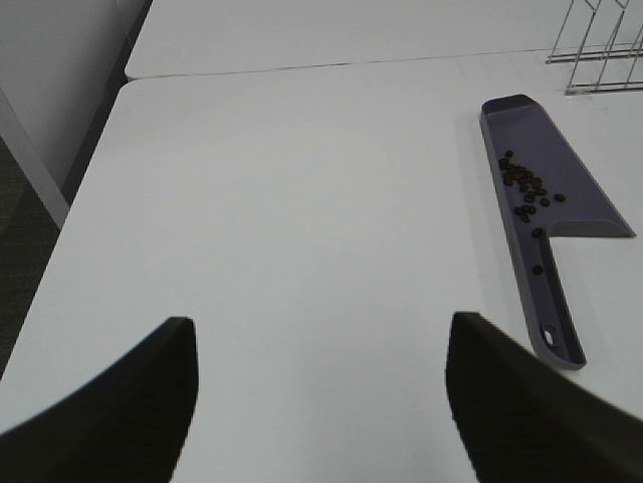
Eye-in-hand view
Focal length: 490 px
- camera-nearest of the spot at column 89, row 404 and the spot at column 389, row 288: the spot at column 89, row 404
- the spot at column 199, row 332 observed depth: 16.2 inches
- the spot at column 37, row 268 depth beyond the spot at column 472, row 383: 55.5 inches
- lens-to-spot at column 27, row 200 distance: 67.5 inches
- the spot at column 112, row 70 z distance from camera: 30.1 inches
